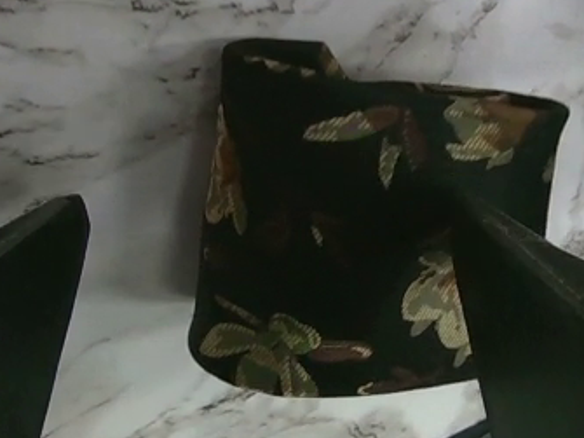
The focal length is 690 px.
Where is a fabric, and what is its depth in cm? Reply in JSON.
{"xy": [328, 292], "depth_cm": 15.0}
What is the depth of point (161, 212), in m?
0.183
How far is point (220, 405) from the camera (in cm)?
21.7
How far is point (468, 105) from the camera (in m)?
0.148
